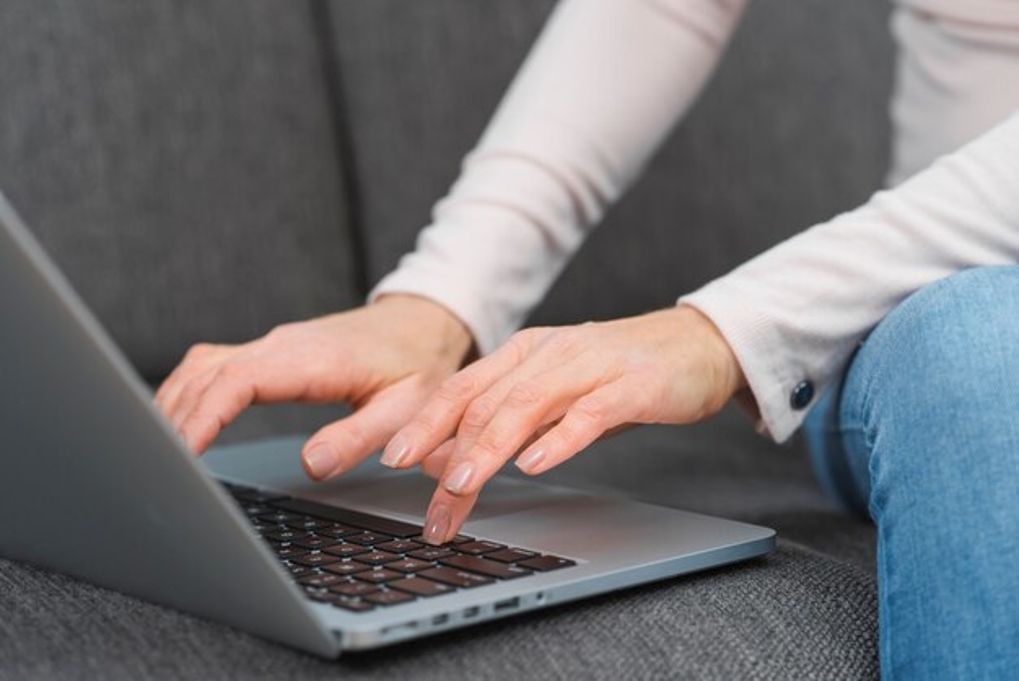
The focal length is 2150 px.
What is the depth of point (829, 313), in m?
1.138
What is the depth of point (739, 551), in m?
1.058
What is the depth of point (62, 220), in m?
1.588
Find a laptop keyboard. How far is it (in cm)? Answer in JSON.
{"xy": [376, 554], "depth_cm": 100.7}
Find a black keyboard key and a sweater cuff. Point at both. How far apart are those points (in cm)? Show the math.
Black keyboard key: pixel (350, 517), depth ≈ 110.4 cm
Sweater cuff: pixel (759, 359), depth ≈ 113.2 cm
Difference in the image plane ≈ 22.8 cm
Depth difference = 113.2 - 110.4 = 2.8 cm
Straight-line distance = √(difference in the image plane² + depth difference²) = √(22.8² + 2.8²) = 23.0 cm
